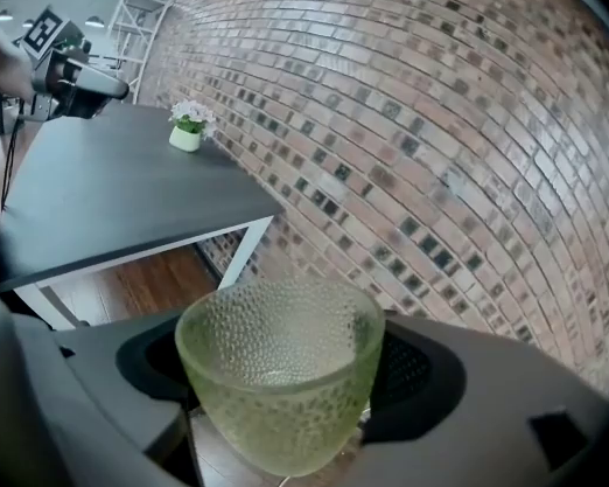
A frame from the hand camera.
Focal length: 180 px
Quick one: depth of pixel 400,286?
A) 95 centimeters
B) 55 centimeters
B
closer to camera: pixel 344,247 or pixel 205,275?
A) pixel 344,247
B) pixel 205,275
A
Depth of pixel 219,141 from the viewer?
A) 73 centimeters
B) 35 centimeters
A
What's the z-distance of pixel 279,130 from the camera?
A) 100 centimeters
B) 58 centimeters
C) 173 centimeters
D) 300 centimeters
B
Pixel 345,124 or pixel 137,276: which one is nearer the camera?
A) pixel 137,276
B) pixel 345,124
B
